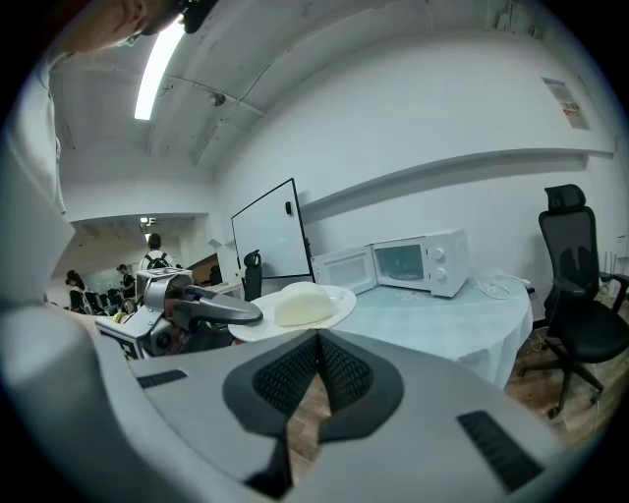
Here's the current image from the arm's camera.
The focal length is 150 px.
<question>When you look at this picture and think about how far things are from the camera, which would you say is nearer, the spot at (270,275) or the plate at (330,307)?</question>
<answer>The plate at (330,307), I think.</answer>
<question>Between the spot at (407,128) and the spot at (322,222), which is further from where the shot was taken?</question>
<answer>the spot at (322,222)</answer>
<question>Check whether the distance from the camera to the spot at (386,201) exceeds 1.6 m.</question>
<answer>no</answer>
